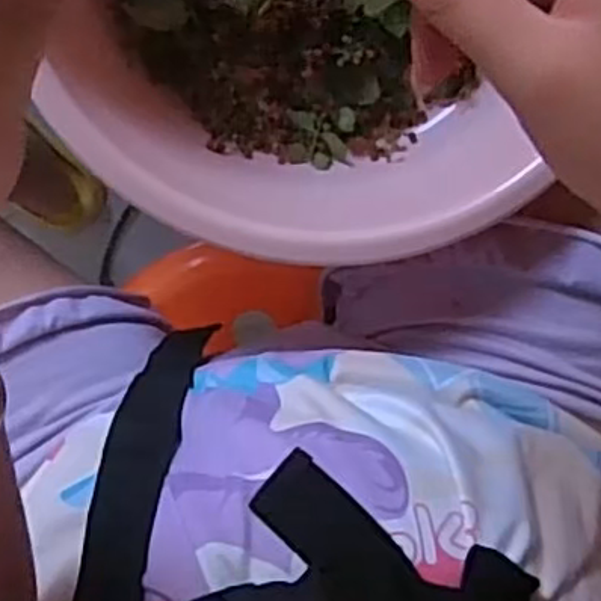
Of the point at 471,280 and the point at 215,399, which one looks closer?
the point at 215,399

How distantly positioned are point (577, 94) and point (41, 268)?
0.40 metres

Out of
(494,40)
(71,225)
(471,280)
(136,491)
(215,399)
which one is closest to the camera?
(494,40)

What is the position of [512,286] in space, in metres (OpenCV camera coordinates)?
(0.109, -0.009, 0.482)

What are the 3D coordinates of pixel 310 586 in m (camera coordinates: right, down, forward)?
(0.003, 0.104, 0.359)

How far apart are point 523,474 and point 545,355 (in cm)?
8.1

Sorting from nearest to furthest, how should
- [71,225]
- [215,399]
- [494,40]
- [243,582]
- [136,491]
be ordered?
[494,40], [243,582], [136,491], [215,399], [71,225]

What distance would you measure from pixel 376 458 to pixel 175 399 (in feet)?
0.36

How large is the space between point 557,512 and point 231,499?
0.14 m

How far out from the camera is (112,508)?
1.306 ft

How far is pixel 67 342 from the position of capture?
1.673 feet

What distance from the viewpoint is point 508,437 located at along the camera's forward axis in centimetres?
43.5

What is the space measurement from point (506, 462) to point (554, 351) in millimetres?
84

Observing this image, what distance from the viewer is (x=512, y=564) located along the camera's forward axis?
1.245ft

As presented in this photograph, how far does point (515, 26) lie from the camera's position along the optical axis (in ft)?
0.73

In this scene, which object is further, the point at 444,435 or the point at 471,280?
the point at 471,280

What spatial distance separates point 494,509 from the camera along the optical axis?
1.298ft

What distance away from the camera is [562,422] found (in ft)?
1.56

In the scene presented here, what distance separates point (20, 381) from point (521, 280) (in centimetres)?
27.0

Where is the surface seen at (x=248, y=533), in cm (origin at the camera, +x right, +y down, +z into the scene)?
(-2.1, 9.0, 37.6)

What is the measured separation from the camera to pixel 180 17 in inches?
19.88

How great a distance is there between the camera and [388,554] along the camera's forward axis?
14.70 inches

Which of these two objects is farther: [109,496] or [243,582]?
[109,496]
